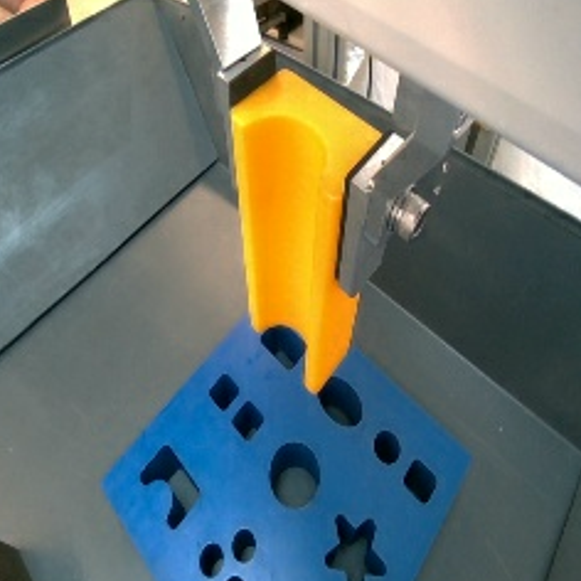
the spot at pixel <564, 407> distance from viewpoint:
370 millimeters.
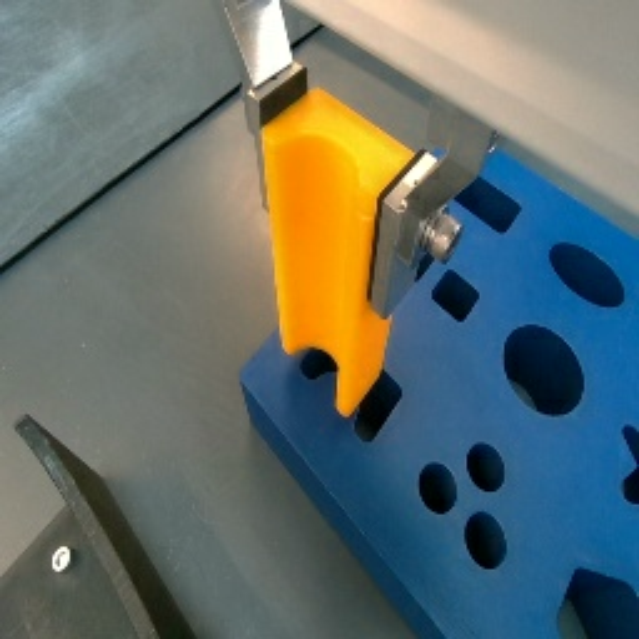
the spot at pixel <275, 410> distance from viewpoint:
205 millimeters.
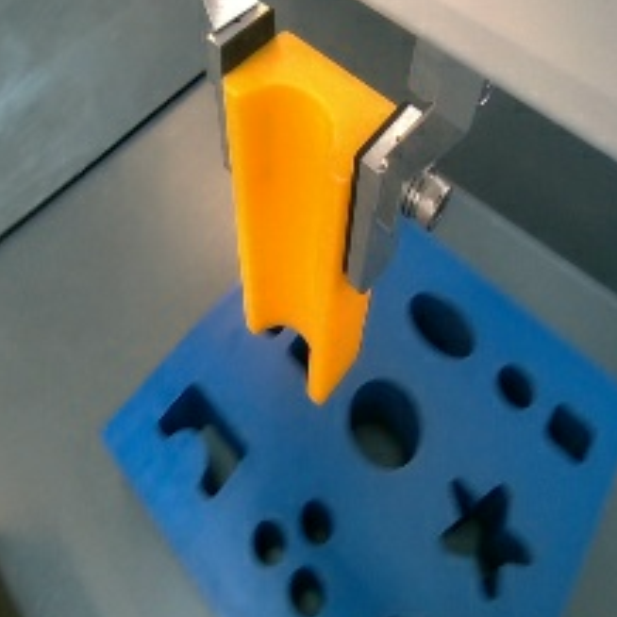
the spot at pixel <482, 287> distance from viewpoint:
303 millimeters.
